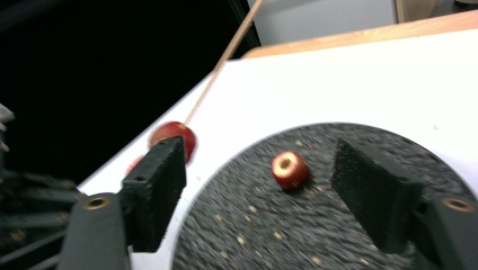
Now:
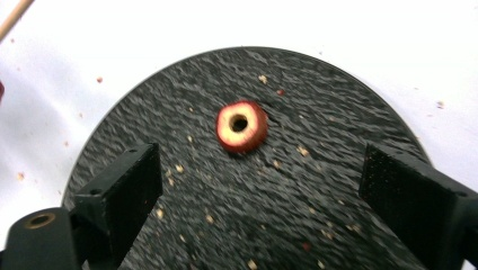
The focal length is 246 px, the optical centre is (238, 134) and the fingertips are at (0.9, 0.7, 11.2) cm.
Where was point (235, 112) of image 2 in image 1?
[283, 157]
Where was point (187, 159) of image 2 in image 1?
[259, 201]
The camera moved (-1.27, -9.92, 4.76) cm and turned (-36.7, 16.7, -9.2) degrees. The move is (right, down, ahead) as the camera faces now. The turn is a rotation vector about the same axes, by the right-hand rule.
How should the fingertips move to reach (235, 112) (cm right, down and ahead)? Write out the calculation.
Same point in image 1: (283, 157)
Lens distortion: small
With the camera's turn undone = (283, 157) rotated by (36.7, -16.7, 9.2) degrees = (219, -14)
Disparity in y = -14 - 112 = -126 px
Pixels from centre = -14 - 134 = -148 px
Depth = (focal length × move down - pixels from centre × move ahead) / disparity = (246 × (-9.92) - (-148) × 4.76) / (-126) = (-2440.32 - (-704.48)) / (-126) = -1735.84 / (-126) = 13.8 cm
Right of the camera = (x - centre x) × depth / focal length = (235 - 238) × 13.8 / 246 = -0.2 cm
Down from the camera = (y - centre y) × depth / focal length = (112 - 134) × 13.8 / 246 = -1.2 cm
Offset = (right, down, depth) - fingertips = (-0.2, -1.2, 13.8) - (0.9, 0.7, 11.2) = (-1.1, -1.9, 2.6) cm
Between the fingers? no
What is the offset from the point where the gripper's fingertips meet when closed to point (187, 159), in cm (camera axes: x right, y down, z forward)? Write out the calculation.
Same point in image 1: (259, 201)
Lens distortion: small
With the camera's turn undone = (259, 201) rotated by (36.7, -16.7, 9.2) degrees = (186, 33)
Disparity in y = 33 - 159 = -126 px
Pixels from centre = 33 - 134 = -101 px
Depth = (focal length × move down - pixels from centre × move ahead) / disparity = (246 × (-9.92) - (-101) × 4.76) / (-126) = (-2440.32 - (-480.76)) / (-126) = -1959.56 / (-126) = 15.6 cm
Right of the camera = (x - centre x) × depth / focal length = (187 - 238) × 15.6 / 246 = -3.2 cm
Down from the camera = (y - centre y) × depth / focal length = (159 - 134) × 15.6 / 246 = 1.6 cm
Offset = (right, down, depth) - fingertips = (-3.2, 1.6, 15.6) - (0.9, 0.7, 11.2) = (-4.1, 0.9, 4.4) cm
Between the fingers? no
